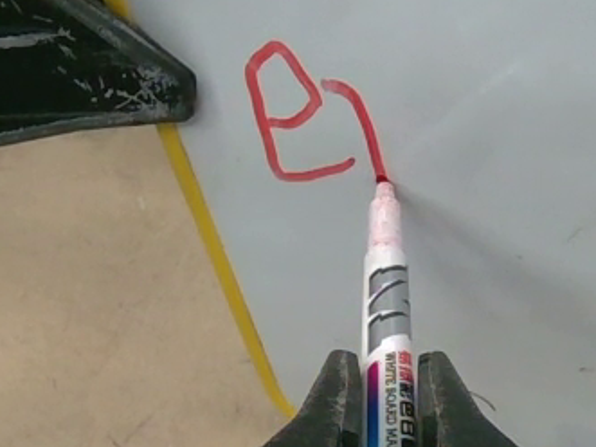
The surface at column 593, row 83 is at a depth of 165 millimetres.
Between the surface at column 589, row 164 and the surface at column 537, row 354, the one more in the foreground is the surface at column 589, row 164.
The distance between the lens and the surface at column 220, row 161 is 223 millimetres.
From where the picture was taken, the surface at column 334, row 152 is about 206 millimetres away.
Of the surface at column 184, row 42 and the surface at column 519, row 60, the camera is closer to the surface at column 519, row 60.
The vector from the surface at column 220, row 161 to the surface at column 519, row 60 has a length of 89 millimetres.
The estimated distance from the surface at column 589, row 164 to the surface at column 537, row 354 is 66 millimetres.
